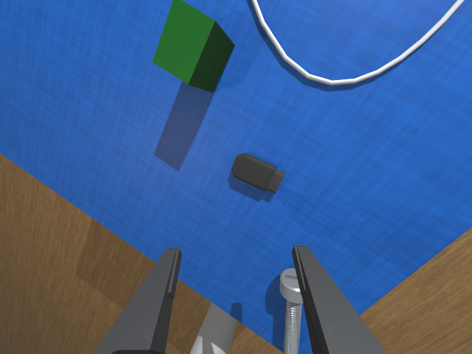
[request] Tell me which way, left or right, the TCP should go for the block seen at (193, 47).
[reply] Left.
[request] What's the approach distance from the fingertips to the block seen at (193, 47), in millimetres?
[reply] 100 millimetres.
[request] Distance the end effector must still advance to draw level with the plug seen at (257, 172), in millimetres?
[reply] 78 millimetres.
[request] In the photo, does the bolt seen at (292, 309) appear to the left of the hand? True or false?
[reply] False.
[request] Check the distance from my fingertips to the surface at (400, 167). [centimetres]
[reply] 14.9 centimetres.
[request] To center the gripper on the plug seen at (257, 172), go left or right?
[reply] Right.
